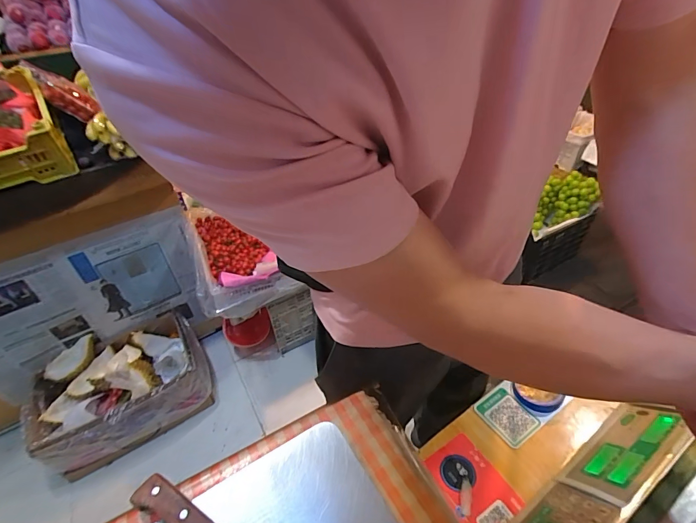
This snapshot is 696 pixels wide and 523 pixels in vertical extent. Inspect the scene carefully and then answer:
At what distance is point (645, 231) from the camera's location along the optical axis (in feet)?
1.163

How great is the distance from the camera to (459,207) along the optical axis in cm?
31.4

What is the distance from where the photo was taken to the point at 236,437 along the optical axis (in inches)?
51.79

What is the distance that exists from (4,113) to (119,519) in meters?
1.000

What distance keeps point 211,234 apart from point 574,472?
1257mm

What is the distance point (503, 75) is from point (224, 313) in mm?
1030

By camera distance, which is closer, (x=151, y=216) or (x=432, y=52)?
(x=432, y=52)

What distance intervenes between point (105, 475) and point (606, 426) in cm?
152.0

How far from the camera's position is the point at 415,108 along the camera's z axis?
0.209 metres

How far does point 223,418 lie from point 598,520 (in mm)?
1237

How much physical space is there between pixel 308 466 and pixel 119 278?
1202 millimetres

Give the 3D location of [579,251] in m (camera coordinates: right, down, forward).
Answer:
(1.106, -0.050, 1.777)

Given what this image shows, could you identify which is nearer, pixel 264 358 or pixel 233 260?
pixel 233 260

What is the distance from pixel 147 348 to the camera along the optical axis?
1446mm

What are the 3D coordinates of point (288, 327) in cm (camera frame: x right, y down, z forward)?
(-23.3, 25.7, 145.2)

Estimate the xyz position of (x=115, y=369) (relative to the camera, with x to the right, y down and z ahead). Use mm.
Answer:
(-824, 383, 1323)

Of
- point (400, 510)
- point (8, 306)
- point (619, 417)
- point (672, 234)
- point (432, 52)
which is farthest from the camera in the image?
point (8, 306)

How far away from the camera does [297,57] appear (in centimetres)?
17.7

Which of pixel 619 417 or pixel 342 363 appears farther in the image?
pixel 619 417

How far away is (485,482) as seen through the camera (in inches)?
21.54

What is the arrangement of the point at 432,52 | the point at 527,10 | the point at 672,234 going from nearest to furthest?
1. the point at 432,52
2. the point at 527,10
3. the point at 672,234

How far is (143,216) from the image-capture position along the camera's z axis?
4.147 feet

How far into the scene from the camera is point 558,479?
0.514 m
